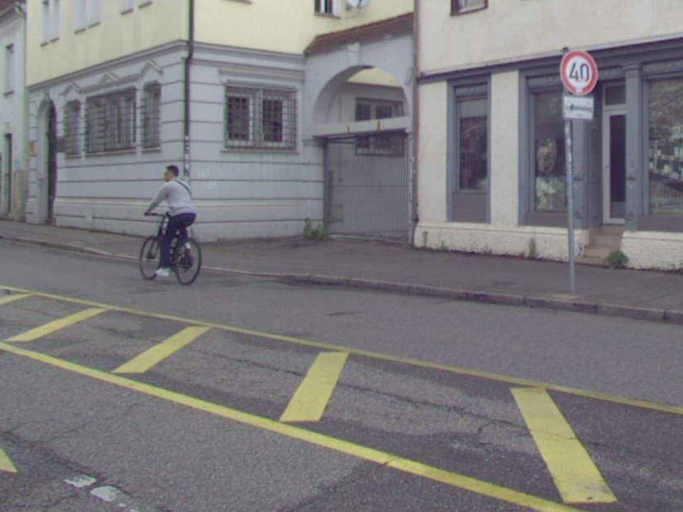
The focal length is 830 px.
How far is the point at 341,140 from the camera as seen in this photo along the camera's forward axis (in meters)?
20.7

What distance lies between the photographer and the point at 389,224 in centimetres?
2294

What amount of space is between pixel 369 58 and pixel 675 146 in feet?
26.9

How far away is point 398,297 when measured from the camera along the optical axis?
12.0m

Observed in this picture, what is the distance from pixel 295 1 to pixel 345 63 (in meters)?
2.34

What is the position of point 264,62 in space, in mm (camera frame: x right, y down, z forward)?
(-1865, -4612, 20425)

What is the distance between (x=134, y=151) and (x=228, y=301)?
457 inches

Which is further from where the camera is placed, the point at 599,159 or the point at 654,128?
the point at 599,159

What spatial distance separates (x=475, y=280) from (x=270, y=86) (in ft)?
32.8

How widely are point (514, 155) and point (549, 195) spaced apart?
3.32 ft

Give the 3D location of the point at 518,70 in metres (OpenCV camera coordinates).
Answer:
(3.30, -3.36, 14.99)

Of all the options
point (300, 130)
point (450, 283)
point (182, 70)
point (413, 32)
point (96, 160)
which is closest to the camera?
point (450, 283)

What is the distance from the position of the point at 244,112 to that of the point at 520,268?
9899 mm

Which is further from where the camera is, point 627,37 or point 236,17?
point 236,17

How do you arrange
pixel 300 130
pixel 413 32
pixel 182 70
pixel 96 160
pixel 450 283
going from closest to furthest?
pixel 450 283, pixel 413 32, pixel 182 70, pixel 300 130, pixel 96 160

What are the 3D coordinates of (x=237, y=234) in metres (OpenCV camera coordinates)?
(-2.42, -0.51, 20.33)

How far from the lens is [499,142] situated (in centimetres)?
1551

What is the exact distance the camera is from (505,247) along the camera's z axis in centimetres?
1534

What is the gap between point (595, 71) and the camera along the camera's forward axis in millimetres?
10643

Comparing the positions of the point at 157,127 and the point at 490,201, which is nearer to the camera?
the point at 490,201

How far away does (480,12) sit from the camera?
51.8 feet

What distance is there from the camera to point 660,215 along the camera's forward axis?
12968 mm

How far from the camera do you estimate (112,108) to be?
2341cm
